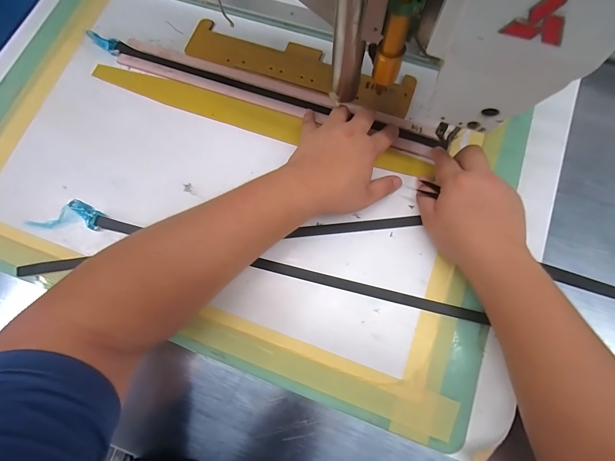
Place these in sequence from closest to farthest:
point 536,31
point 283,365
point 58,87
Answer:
point 536,31 < point 283,365 < point 58,87

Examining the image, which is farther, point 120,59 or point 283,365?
point 120,59

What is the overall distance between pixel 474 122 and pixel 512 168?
120 mm

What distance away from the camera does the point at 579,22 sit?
19.0 centimetres

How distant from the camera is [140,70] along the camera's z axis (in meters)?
0.44

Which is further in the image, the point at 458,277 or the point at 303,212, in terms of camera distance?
the point at 458,277

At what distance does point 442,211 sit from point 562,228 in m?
0.16

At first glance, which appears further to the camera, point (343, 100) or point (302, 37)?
point (302, 37)

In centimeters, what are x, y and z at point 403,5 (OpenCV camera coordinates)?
(7.5, -17.6, 24.2)

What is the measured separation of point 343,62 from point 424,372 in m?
0.33

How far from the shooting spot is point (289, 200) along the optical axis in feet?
0.94

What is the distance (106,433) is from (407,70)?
49.9 centimetres

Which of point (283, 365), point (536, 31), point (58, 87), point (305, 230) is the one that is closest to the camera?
point (536, 31)

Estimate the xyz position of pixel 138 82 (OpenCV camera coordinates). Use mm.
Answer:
(-235, -206, 430)

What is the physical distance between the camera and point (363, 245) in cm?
37.0

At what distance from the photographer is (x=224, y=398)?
330mm

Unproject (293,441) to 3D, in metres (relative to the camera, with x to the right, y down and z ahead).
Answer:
(-0.014, 0.220, 0.321)

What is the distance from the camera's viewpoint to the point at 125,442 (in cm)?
32.8

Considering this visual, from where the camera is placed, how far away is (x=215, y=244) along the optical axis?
27.5cm

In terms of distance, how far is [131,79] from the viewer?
433 mm

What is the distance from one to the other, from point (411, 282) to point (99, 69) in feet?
1.69

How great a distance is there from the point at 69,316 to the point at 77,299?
0.040 ft

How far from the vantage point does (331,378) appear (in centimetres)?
33.0
